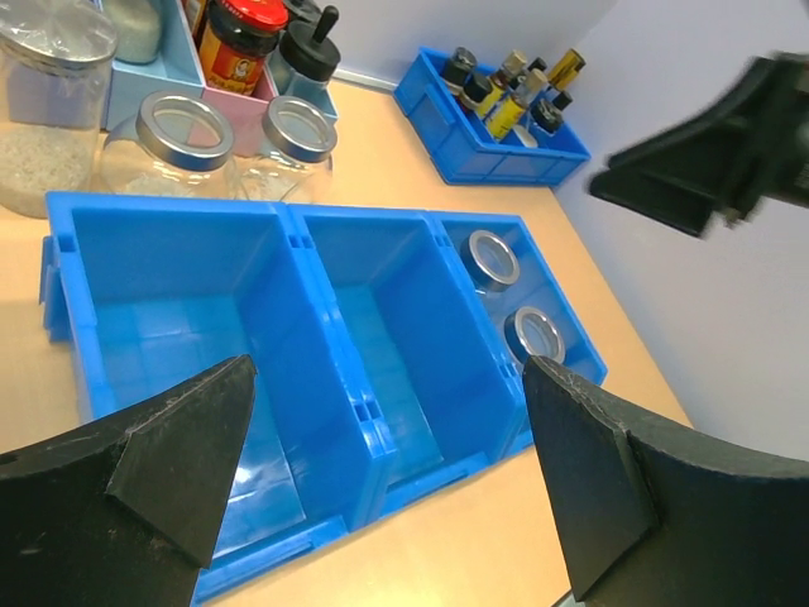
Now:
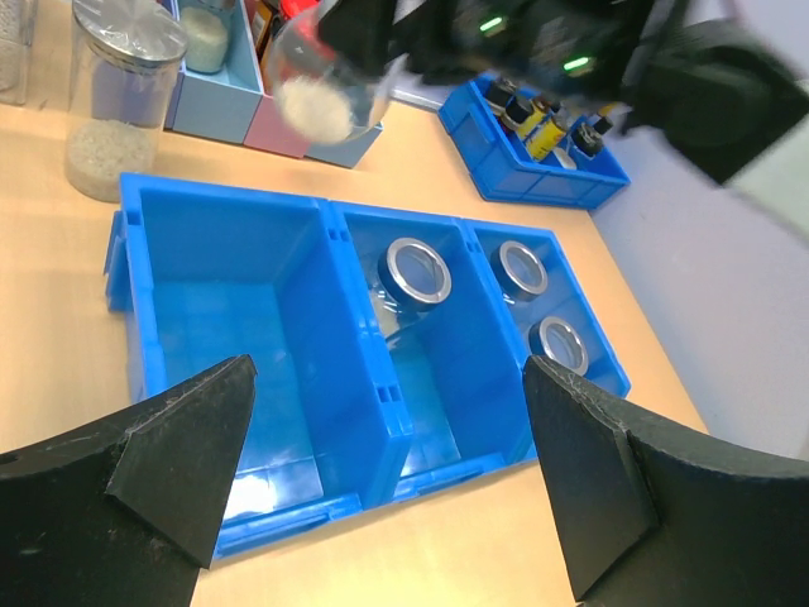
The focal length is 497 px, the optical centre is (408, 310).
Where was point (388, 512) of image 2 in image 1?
[374, 527]
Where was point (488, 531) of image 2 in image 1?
[476, 531]
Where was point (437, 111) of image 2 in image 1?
[393, 93]
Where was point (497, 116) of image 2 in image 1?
[455, 96]
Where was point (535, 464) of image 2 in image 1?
[520, 460]
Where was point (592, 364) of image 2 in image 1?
[567, 352]
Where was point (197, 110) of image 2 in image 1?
[133, 108]
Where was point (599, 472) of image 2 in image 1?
on the gripper
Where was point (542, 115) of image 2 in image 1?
[501, 93]
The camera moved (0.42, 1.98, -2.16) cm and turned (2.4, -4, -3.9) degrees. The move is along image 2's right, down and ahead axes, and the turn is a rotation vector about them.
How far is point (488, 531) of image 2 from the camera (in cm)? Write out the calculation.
In image 1: (476, 531)
Lens distortion: small
Corrected for the turn = (476, 531) rotated by (-2.4, 4, 3.9) degrees = (497, 565)
Disparity in y = 565 - 531 = 34 px
Pixels from centre = 565 - 310 = 255 px
Depth = (focal length * move down - pixels from centre * move ahead) / disparity = (497 * 1.98 - 255 * (-2.16)) / 34 = (984.06 - (-550.8)) / 34 = 1534.86 / 34 = 45.1 cm
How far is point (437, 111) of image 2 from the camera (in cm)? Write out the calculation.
In image 1: (393, 93)
Lens distortion: small
Corrected for the turn = (393, 93) rotated by (-2.4, 4, 3.9) degrees = (442, 118)
Disparity in y = 118 - 111 = 7 px, too small to triangulate
Depth by eye ~ 81.6 cm
